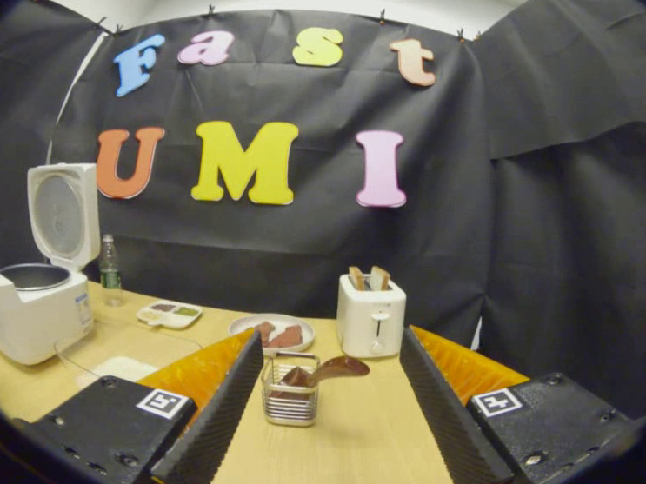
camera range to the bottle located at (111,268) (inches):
24.1
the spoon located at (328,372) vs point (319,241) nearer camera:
spoon located at (328,372)
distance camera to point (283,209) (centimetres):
90.5
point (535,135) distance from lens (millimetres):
648
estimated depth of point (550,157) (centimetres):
61.1
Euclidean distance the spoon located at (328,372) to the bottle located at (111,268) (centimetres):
67.6
